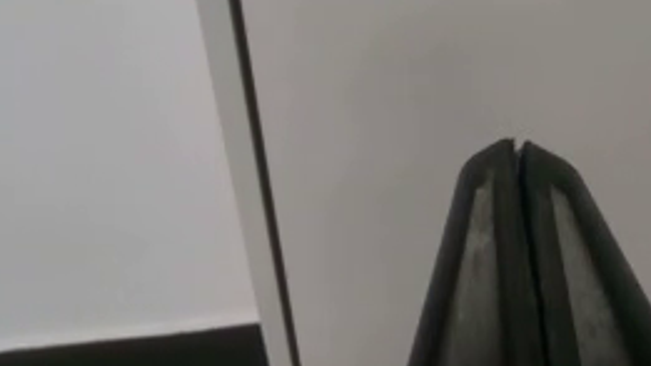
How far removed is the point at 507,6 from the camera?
218mm

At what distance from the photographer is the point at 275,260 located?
0.869 ft

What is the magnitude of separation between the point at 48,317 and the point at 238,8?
0.523 m

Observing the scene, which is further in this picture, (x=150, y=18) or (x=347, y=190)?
(x=150, y=18)

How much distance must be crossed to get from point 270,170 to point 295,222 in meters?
0.021

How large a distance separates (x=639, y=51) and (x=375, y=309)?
125 millimetres

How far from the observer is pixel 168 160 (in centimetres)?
58.8

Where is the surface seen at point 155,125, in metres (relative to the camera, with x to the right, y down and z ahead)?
(-0.111, -0.038, 0.570)

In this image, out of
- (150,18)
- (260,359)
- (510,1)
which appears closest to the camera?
(510,1)

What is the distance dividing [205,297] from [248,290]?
34 mm

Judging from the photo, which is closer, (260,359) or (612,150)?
(612,150)

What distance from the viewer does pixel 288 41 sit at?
0.219m

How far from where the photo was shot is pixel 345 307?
0.282 metres

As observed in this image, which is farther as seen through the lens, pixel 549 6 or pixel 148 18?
pixel 148 18

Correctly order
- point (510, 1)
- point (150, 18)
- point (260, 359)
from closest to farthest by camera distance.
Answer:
1. point (510, 1)
2. point (150, 18)
3. point (260, 359)

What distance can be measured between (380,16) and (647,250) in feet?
0.450

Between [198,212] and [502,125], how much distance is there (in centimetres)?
40.6

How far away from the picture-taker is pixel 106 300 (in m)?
0.667

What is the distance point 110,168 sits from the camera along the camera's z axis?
591 mm

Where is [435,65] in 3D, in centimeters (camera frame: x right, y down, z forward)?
(3.1, -3.3, 22.7)

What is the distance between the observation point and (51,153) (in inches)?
22.83

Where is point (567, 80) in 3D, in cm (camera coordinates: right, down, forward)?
(7.2, -3.0, 23.3)

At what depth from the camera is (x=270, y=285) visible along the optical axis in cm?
27.1
